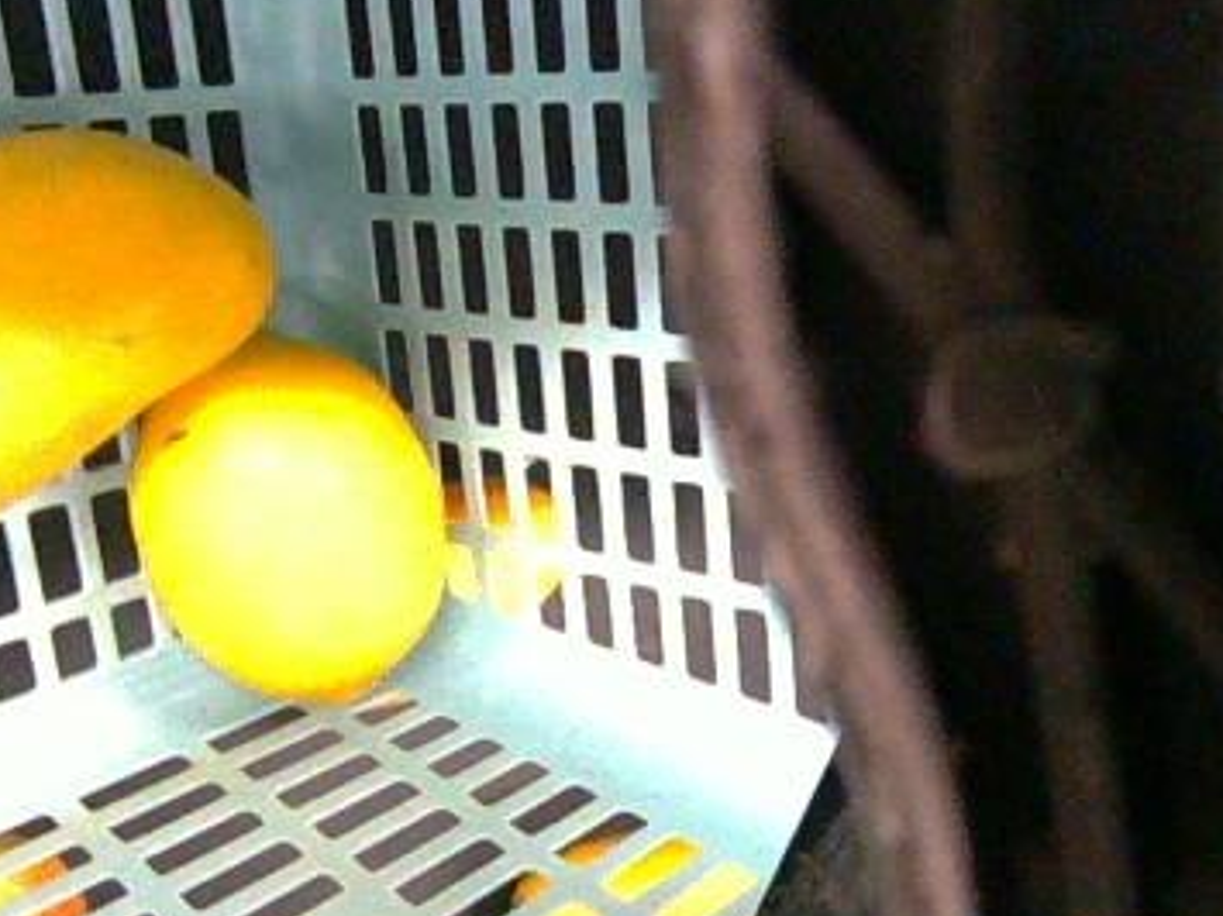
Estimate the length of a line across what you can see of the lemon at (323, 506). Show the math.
True span ≈ 6.6 cm
Opposite edges: (164, 611), (420, 443)
Span in pixels = sqrt((420 - 164)^2 + (611 - 443)^2) = 306 px
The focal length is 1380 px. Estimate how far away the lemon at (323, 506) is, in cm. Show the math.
Distance from the camera = focal length * true span / span in pixels = 1380 * 6.6 / 306 = 29.8 cm
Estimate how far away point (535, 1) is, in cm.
28.8
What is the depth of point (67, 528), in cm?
31.6
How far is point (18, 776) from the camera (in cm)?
30.6
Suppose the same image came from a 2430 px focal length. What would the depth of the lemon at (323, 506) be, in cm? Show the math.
Distance from the camera = focal length * true span / span in pixels = 2430 * 6.6 / 306 = 52.4 cm
